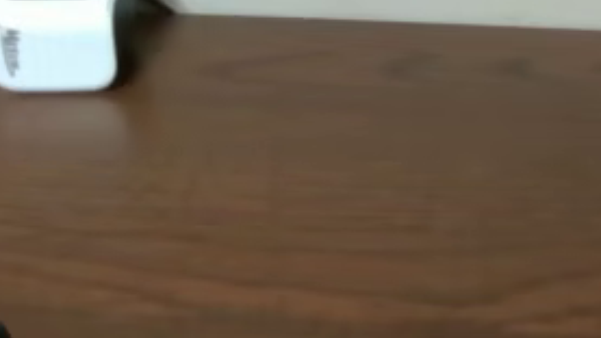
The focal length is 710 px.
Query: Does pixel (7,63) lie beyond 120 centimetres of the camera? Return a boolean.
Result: false
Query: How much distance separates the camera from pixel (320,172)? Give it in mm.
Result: 415 millimetres
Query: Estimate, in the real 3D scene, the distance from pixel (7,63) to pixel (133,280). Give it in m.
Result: 0.218 metres
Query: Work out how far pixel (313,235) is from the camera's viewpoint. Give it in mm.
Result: 369 millimetres
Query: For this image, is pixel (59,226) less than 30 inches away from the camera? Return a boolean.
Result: true
